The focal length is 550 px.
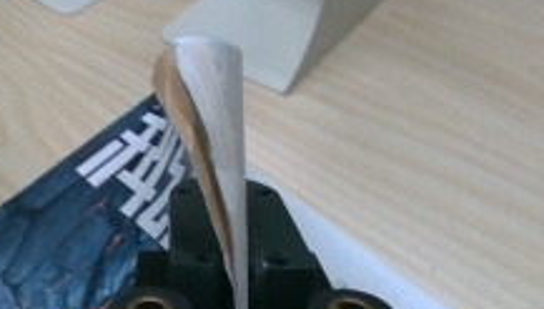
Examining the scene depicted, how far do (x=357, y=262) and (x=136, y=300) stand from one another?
0.483ft

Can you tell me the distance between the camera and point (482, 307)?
0.646ft

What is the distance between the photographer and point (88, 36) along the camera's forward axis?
29.8 centimetres

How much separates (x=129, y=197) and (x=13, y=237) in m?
0.05

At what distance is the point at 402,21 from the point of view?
0.30 meters

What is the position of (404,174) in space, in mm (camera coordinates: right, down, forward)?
(53, 9, 235)

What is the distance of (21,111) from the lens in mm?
260

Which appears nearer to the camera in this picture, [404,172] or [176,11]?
[404,172]

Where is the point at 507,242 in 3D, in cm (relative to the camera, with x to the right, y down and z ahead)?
(8.4, 3.2, 21.4)

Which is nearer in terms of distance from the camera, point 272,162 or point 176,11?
point 272,162

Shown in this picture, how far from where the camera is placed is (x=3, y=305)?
0.19 m

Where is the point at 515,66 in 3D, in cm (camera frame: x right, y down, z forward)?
(11.0, -4.0, 27.9)

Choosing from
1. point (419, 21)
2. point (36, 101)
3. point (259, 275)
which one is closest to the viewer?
point (259, 275)

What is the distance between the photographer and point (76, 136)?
0.815 ft

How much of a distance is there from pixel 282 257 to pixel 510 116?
204 mm

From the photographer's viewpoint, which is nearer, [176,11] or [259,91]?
[259,91]

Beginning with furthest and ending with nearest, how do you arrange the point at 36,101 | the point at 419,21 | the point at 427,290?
the point at 419,21
the point at 36,101
the point at 427,290

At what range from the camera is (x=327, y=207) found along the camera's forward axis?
22.3 cm

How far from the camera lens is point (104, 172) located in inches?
9.17

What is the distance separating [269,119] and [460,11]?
0.407 feet

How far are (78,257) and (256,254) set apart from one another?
0.463 ft

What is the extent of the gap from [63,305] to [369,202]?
0.410 feet

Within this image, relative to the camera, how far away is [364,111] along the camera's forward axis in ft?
0.85
